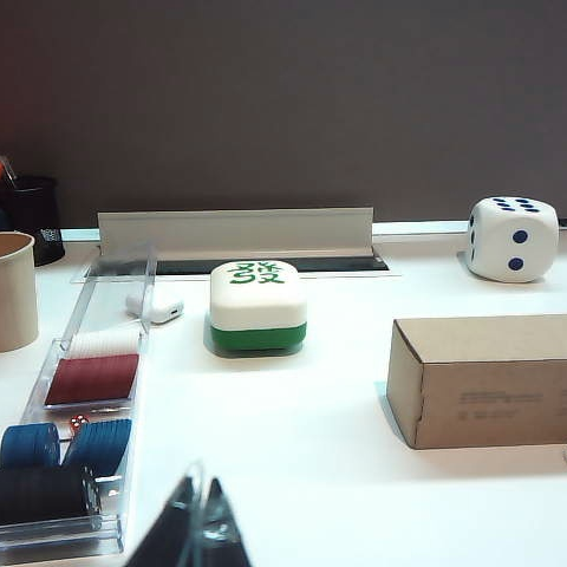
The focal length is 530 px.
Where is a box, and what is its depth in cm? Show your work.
Position in the image: (520, 378)
Opposite edges: (501, 317), (506, 445)
Size in the image = sqrt((506 - 501)**2 + (445 - 317)**2) = 128 px
Physical size ~ 8.8 cm
Depth = focal length * physical size / size in the image = 530 * 8.8 / 128 = 36.4 cm
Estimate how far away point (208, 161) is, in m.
0.705
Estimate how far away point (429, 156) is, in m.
0.719
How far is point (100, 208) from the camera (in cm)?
72.5
